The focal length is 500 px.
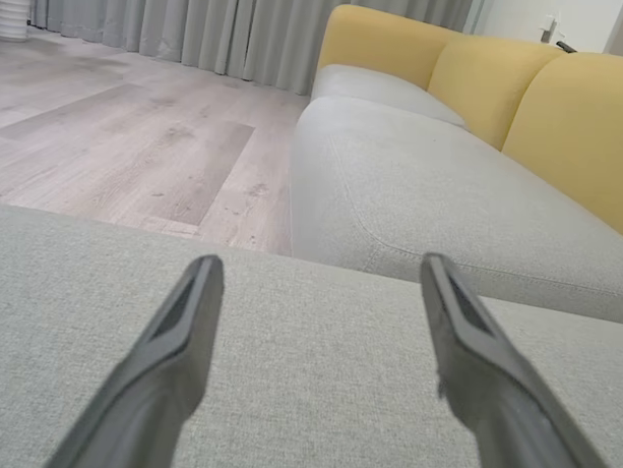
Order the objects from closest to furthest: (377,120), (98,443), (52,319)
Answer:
(98,443) → (52,319) → (377,120)

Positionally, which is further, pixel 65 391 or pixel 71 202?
pixel 71 202

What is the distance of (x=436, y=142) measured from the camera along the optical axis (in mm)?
1119

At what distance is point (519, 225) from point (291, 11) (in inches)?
122.85

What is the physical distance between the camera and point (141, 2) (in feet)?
11.09

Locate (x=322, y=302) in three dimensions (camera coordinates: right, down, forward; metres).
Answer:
(0.008, 0.050, 0.367)

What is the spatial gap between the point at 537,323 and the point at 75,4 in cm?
384.4

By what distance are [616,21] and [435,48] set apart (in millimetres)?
1092

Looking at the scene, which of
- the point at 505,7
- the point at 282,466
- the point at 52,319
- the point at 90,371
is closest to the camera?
the point at 282,466

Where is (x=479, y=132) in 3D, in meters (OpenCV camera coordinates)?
(0.621, -0.377, 1.831)

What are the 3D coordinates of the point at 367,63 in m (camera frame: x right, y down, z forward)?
(0.309, -0.947, 2.743)

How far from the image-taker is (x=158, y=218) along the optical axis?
4.126 feet

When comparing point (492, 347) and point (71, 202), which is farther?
point (71, 202)

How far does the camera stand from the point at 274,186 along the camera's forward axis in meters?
1.69

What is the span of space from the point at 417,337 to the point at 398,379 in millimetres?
60

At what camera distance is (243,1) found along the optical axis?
3.38 m

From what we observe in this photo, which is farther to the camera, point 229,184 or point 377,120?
point 229,184

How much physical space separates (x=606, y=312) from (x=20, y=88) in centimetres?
218.4

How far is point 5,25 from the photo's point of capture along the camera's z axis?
8.922 ft

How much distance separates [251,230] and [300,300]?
3.232ft

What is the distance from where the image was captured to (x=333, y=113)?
4.251ft

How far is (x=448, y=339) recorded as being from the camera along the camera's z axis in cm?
8.6

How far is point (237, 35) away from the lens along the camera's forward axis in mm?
3468
